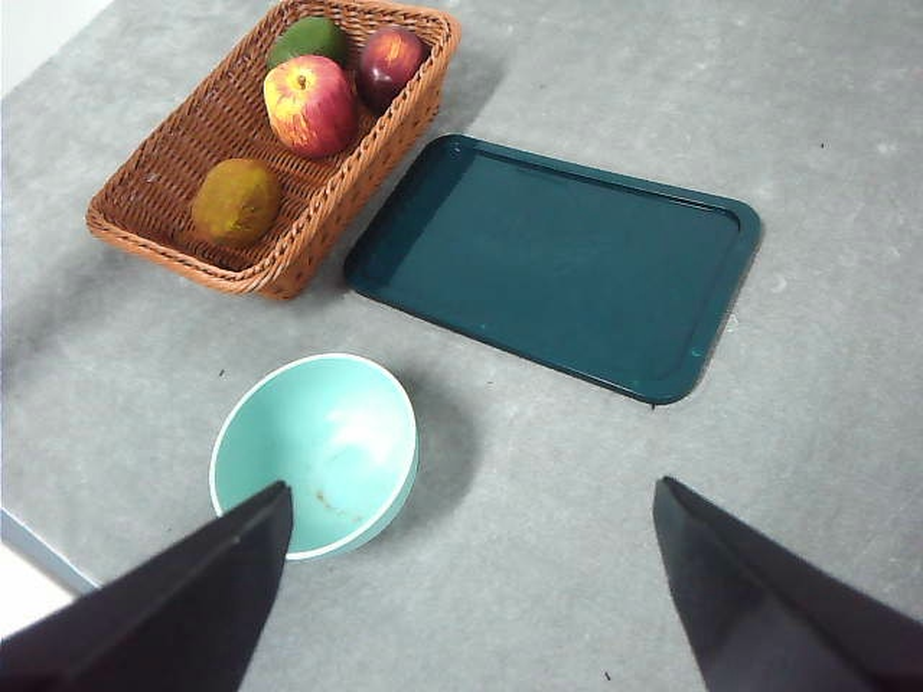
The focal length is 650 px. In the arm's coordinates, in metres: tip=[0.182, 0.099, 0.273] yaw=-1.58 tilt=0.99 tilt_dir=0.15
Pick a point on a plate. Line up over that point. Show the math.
Plate: at (555, 260)
Spot straight below the gripper: (591, 681)
Offset right in the picture ≈ 0.004 m
Offset up in the picture ≈ 0.262 m
Picture right, in the arm's axes = (cos(yaw), sin(yaw)) = (cos(-1.58), sin(-1.58)) = (-0.009, -1.000)
Picture up, in the arm's axes = (-sin(yaw), cos(yaw)) = (1.000, -0.009)
Move = offset right × picture right + offset up × picture up = 0.004 × (-0.009, -1.000) + 0.262 × (1.000, -0.009) = (0.262, -0.006) m
New position = tip + move = (0.182, 0.099) + (0.262, -0.006) = (0.444, 0.093) m
Length of the move = √(0.262² + (-0.006)²) = 0.262 m
Lined up to begin with (within 0.02 m)? 0.262 ≥ 0.02, so no
